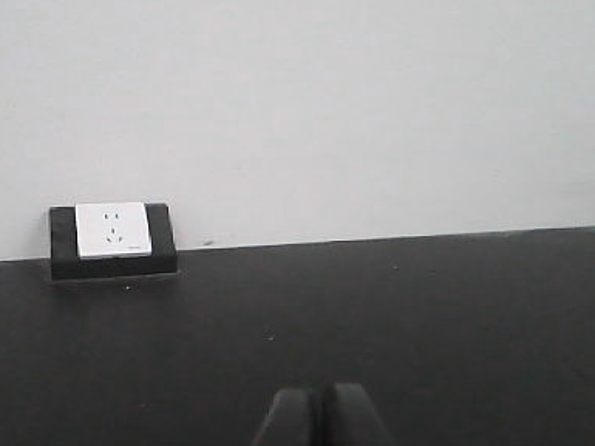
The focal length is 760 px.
Question: At which pixel can you see a socket box, and how far away, in millimetres? It may not be in the frame, in which case answer "none".
Answer: (113, 238), 921 millimetres

Question: distance camera point (513, 420)
[millimetres]
Answer: It's 621 millimetres away.

Question: Where in the image do you see the smooth pale wall, and how far from the camera (in millimetres)? It may not be in the frame, in which case answer "none".
Answer: (384, 65), 1026 millimetres

